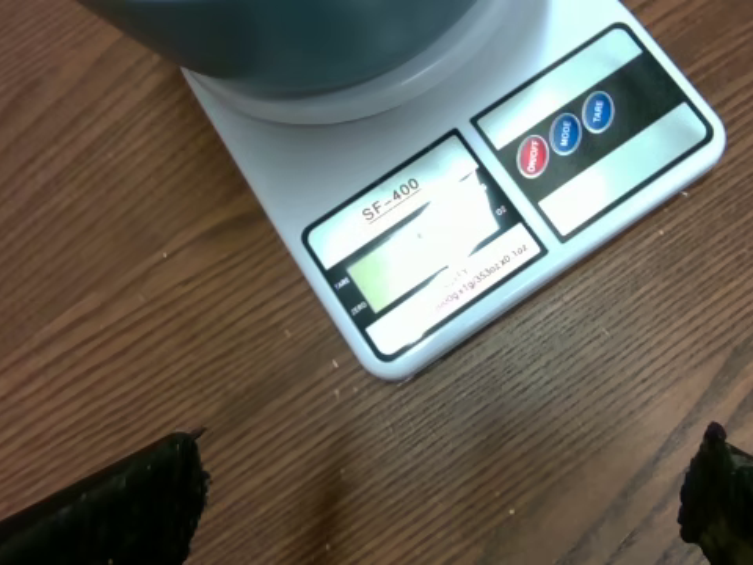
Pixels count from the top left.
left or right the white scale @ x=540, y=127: right
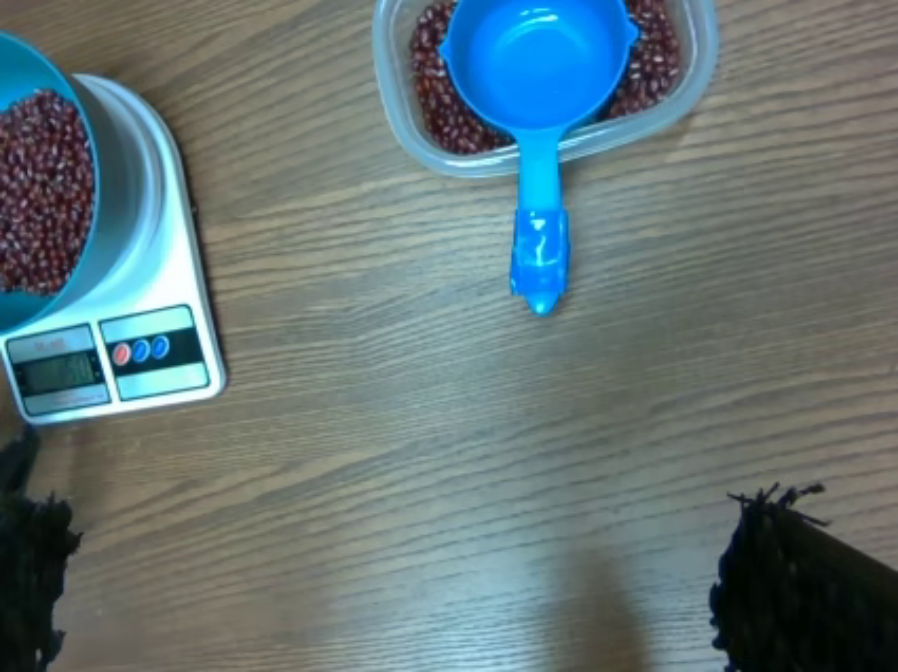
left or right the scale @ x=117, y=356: left
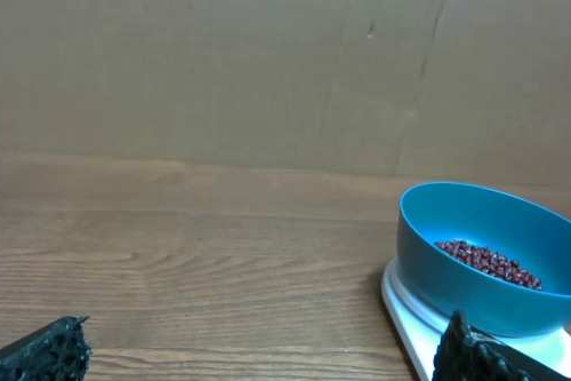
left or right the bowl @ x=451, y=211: right
